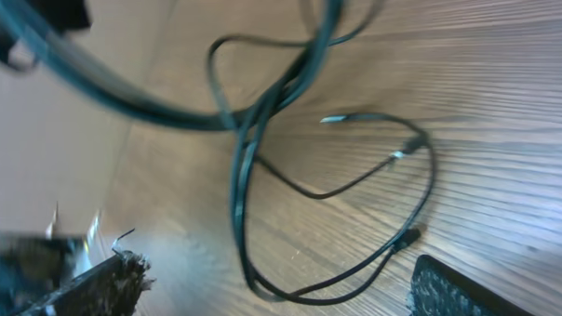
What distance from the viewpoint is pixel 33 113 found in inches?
28.70

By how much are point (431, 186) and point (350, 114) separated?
0.436ft

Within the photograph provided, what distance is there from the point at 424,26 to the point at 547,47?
119mm

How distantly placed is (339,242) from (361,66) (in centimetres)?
22.2

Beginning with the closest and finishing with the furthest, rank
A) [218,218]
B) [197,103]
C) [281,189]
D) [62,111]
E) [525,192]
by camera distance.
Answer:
1. [525,192]
2. [281,189]
3. [218,218]
4. [197,103]
5. [62,111]

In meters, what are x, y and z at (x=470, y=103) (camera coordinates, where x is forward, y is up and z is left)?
(0.292, 0.053, -0.185)

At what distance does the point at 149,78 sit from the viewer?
2.891 feet

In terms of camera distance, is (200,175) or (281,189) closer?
(281,189)

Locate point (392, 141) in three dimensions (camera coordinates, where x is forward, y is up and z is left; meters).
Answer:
(0.336, 0.018, -0.124)

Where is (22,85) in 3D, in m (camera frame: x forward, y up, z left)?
(0.705, 0.172, 0.609)

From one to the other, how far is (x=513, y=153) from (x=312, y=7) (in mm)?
358

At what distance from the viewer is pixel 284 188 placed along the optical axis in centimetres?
42.6

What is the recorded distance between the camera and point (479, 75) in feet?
0.96

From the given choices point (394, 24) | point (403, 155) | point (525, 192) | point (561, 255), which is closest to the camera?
point (561, 255)

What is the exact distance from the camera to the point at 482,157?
0.27 meters

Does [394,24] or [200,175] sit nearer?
[394,24]

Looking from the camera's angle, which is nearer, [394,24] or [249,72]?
[394,24]

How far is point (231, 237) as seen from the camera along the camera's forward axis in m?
0.47

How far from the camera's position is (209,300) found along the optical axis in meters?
0.47

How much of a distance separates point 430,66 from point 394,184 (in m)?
0.14

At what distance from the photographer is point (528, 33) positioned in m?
0.27

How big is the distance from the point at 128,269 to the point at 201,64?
2.166 ft

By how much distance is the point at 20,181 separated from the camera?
0.74 metres
